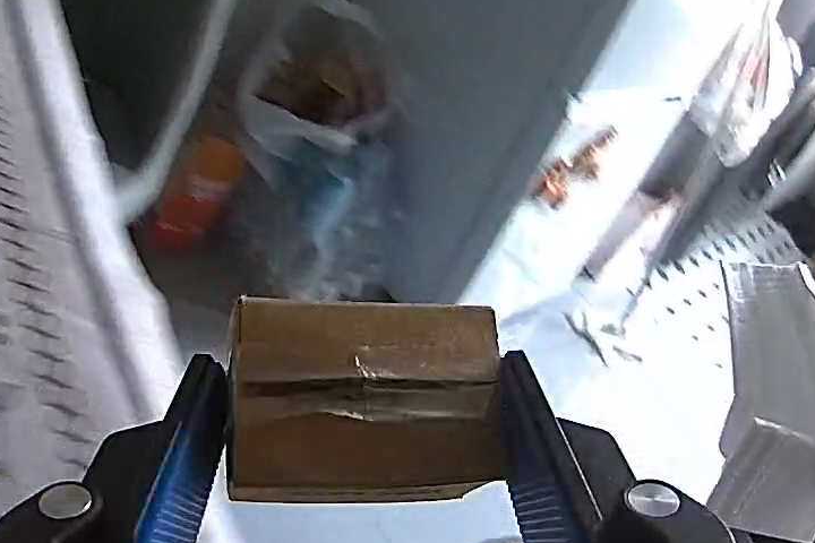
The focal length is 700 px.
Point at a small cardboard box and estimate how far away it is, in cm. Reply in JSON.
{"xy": [352, 402], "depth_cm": 11.1}
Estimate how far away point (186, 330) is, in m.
1.16
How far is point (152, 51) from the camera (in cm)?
77.4
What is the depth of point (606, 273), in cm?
165.5
